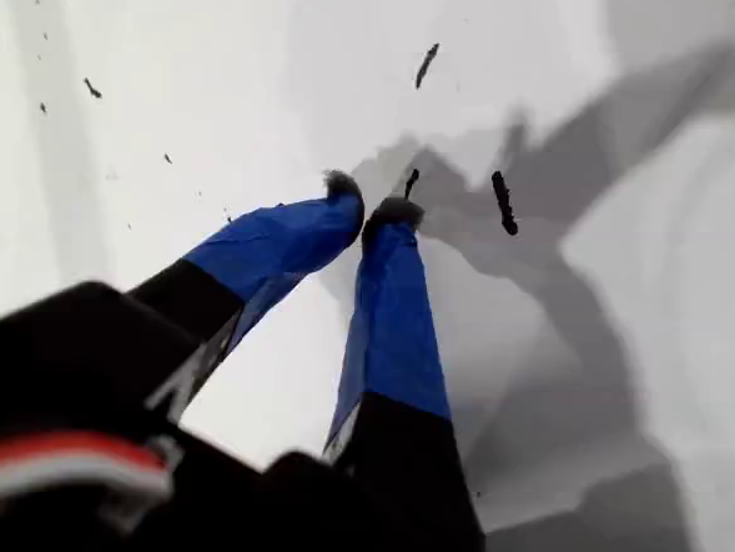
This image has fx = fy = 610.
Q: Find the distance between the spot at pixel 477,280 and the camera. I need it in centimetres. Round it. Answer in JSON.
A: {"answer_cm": 18}
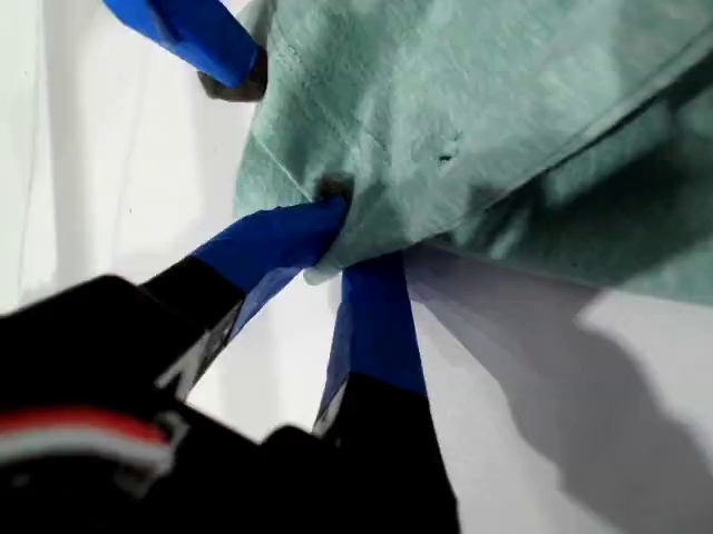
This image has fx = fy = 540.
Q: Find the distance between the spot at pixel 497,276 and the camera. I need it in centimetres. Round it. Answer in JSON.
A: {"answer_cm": 14}
